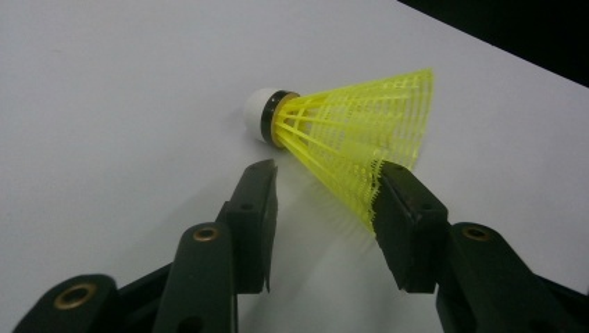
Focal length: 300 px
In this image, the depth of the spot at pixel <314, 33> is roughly 0.228 m.
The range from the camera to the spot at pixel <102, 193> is 0.123 m.
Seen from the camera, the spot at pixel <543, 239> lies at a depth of 0.140 m.
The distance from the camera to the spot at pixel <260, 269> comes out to 0.074 m.
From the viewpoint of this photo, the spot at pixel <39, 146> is 0.132 m away.
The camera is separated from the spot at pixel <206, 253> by 0.064 m.
